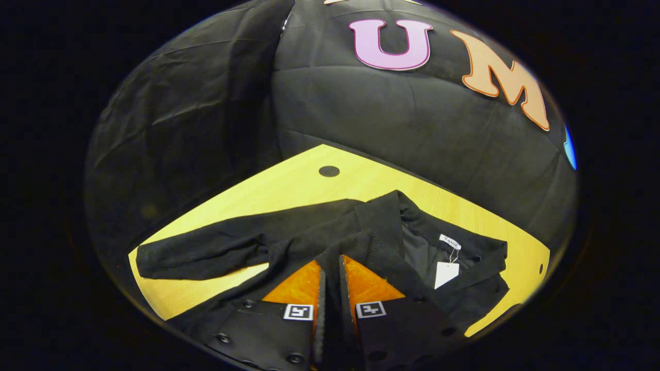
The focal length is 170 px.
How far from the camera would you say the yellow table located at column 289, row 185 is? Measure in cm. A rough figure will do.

34

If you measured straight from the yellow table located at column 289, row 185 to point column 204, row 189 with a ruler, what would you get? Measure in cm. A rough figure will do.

69

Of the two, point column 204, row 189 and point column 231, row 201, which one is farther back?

point column 204, row 189

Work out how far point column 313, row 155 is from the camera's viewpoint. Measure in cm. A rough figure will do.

46

